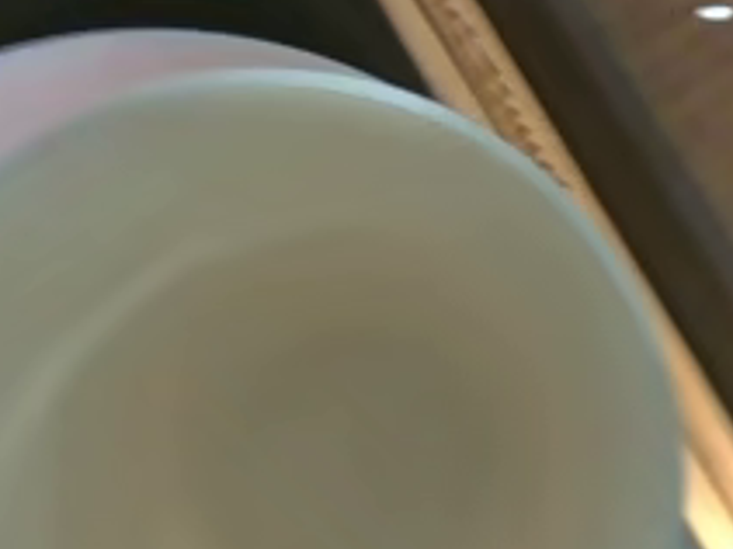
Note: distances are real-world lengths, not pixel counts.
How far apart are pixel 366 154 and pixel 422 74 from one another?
0.042m

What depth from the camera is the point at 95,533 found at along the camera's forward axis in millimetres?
181

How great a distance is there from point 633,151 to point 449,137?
0.055m

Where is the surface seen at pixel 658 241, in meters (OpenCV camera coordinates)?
(0.050, -0.006, 0.189)

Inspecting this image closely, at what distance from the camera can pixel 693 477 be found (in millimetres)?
182

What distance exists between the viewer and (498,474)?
177mm

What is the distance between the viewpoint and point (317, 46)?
0.198 metres

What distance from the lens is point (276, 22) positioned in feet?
0.653

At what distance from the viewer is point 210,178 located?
6.48 inches

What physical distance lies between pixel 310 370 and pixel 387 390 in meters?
0.012

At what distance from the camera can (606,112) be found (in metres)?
0.192

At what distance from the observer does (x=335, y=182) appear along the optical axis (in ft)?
0.536

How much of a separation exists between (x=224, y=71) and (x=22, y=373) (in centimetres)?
5.5

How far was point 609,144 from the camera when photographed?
191 millimetres

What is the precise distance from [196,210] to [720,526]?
9.6 centimetres

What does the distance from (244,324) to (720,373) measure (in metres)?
0.078

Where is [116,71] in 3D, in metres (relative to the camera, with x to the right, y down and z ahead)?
(-0.029, -0.025, 0.153)

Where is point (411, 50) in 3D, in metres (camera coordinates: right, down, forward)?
(0.008, -0.037, 0.191)
